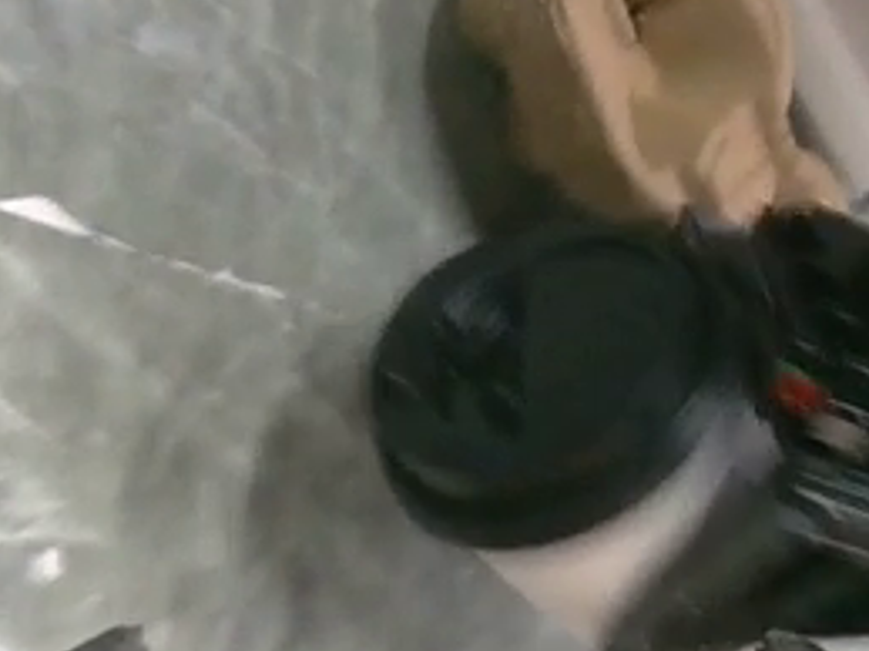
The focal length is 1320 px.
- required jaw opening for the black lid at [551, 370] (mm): 84
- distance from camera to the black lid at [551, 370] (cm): 30
